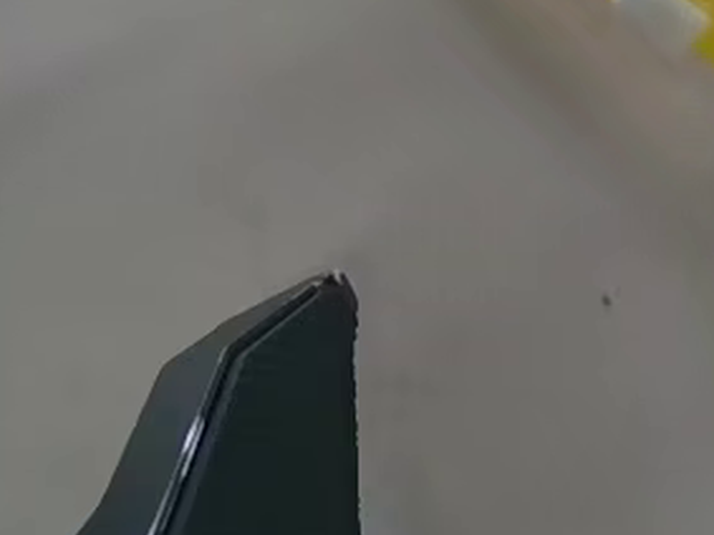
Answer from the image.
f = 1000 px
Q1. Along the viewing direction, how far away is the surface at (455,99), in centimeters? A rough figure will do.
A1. 13 cm

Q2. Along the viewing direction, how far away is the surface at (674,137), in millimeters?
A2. 125 mm

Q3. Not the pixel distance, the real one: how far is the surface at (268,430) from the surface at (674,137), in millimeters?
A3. 70 mm

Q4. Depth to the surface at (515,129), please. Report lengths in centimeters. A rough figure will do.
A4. 13 cm

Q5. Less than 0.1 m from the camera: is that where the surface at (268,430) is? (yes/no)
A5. Yes

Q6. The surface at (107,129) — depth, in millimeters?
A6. 126 mm

